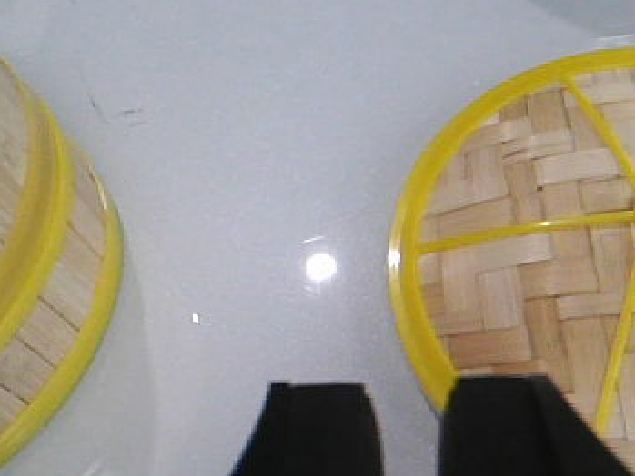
**Question:** I want to know how far pixel column 40, row 158 is from the camera.
**Answer:** Depth: 38.3 centimetres.

**Question:** Which is closer to the camera if you compare pixel column 628, row 226 and pixel column 333, row 251?
**Answer:** Pixel column 628, row 226, it seems.

**Question:** Which is the more faraway one, pixel column 432, row 473 or pixel column 206, row 15?
**Answer:** Probably pixel column 206, row 15.

**Question:** Let me know the depth of pixel column 302, row 442.
**Answer:** It's about 9.8 centimetres away.

**Question:** I'm wondering how far pixel column 628, row 226 is from pixel column 40, row 158.
**Answer:** Estimated: 24.2 centimetres.

**Question:** Range to pixel column 521, row 109?
**Answer:** 40.9 centimetres, roughly.

**Question:** what is distance between pixel column 521, row 109 and pixel column 432, row 473
**Answer:** They're about 16.9 centimetres apart.

